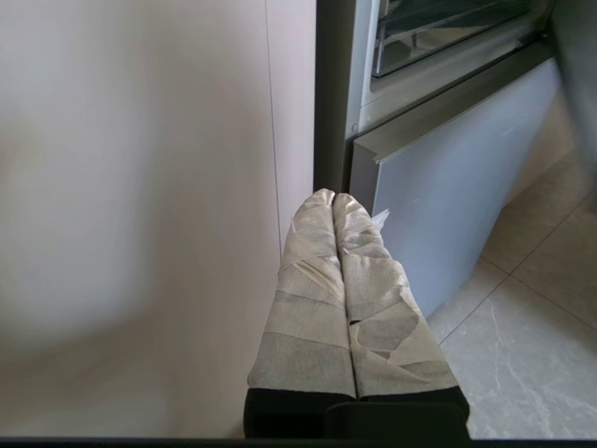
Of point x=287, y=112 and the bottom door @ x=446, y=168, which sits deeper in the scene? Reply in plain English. Between point x=287, y=112 and the bottom door @ x=446, y=168, the greater distance from the camera belongs to the bottom door @ x=446, y=168.
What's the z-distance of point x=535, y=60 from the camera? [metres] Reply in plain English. Point x=535, y=60 is at a depth of 0.75 metres.
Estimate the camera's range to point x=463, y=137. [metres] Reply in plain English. Seen from the camera, point x=463, y=137 lies at a depth of 0.65 metres.
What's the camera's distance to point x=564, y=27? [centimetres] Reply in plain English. The camera sees point x=564, y=27 at a depth of 77 centimetres.
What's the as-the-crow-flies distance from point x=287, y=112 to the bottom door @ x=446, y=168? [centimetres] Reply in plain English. Taking depth into account, point x=287, y=112 and the bottom door @ x=446, y=168 are 32 centimetres apart.
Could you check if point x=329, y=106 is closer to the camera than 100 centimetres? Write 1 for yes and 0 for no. 1
